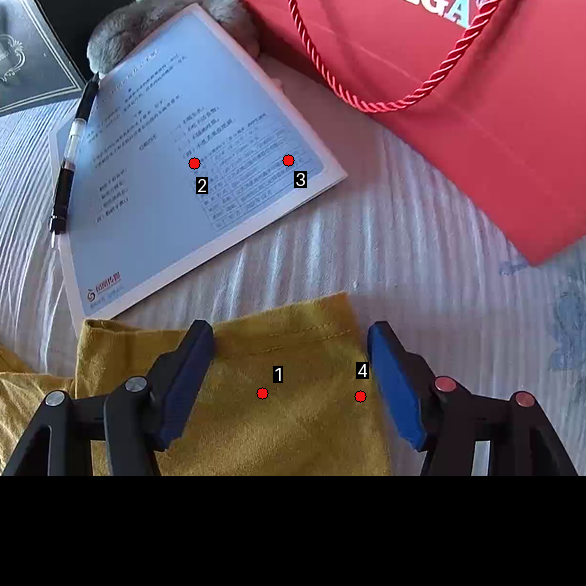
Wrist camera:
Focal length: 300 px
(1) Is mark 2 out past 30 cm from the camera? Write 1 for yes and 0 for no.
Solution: 0
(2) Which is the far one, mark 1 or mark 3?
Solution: Mark 3.
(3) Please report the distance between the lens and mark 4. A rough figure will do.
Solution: ~11 cm.
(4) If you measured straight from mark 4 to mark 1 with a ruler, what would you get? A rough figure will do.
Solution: ~4 cm.
